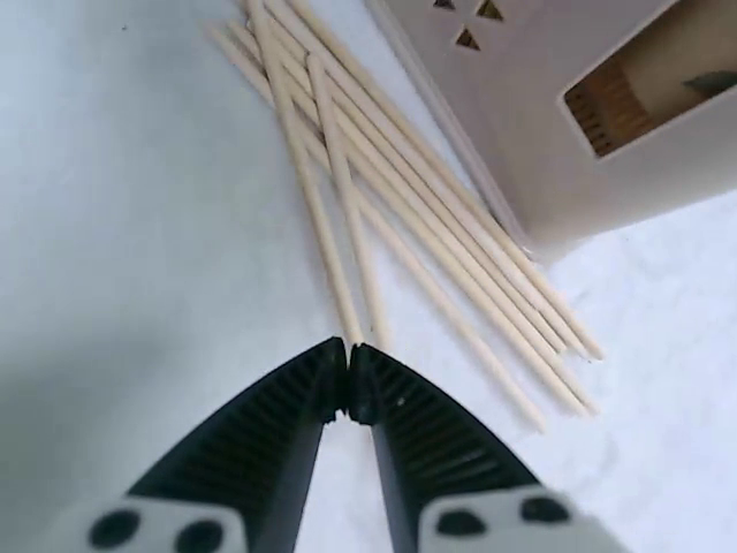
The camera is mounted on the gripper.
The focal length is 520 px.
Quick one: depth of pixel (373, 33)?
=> about 215 mm
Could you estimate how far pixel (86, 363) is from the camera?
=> about 158 mm
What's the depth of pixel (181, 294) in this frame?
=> about 171 mm
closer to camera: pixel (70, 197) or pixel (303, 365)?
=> pixel (303, 365)
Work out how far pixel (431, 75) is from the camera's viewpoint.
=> about 210 mm
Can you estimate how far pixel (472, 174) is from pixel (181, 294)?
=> about 121 mm
